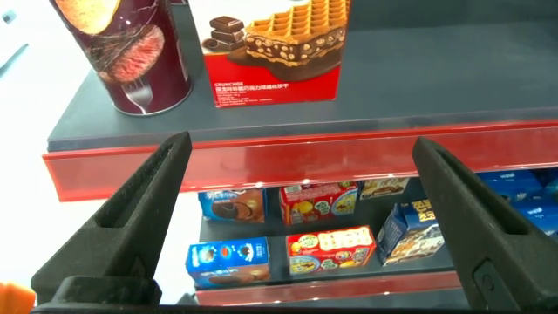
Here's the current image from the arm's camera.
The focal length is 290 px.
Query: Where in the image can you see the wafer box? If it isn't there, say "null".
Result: (275, 48)
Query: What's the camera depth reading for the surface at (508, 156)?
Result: 0.221 m
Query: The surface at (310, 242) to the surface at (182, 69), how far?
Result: 0.352 m
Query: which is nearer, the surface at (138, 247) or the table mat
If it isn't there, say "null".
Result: null
